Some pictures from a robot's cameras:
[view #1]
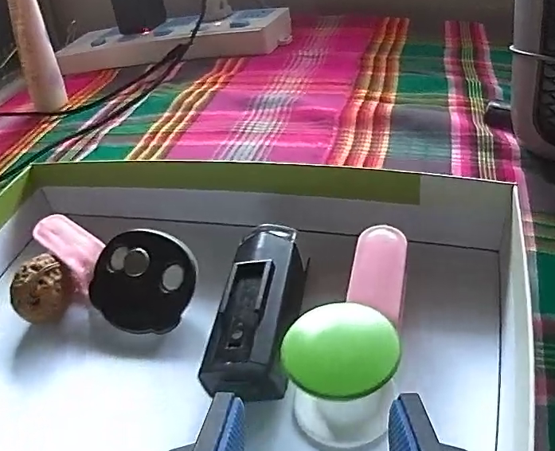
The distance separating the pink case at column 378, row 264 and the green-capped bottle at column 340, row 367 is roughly 47 mm.
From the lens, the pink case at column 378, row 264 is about 161 mm away.
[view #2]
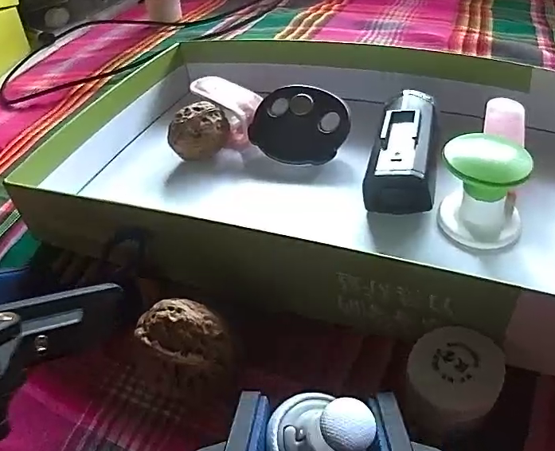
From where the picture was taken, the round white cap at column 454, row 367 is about 118 mm away.
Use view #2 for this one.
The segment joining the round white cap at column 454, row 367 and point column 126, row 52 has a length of 385 mm.
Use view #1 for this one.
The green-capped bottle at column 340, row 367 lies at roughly 125 mm from the camera.
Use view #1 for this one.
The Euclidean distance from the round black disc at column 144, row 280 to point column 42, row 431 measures 71 mm.
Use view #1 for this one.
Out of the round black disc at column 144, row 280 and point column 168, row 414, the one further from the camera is the round black disc at column 144, row 280.
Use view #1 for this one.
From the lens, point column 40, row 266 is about 192 mm away.
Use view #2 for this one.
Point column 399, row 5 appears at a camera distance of 399 mm.
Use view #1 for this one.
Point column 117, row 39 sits 474 mm from the camera.
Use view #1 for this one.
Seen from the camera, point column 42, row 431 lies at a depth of 155 mm.
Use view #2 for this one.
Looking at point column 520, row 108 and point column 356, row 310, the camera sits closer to point column 356, row 310.
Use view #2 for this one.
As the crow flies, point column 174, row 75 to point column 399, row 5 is 228 mm.
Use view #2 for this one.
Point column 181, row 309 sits 136 mm from the camera.
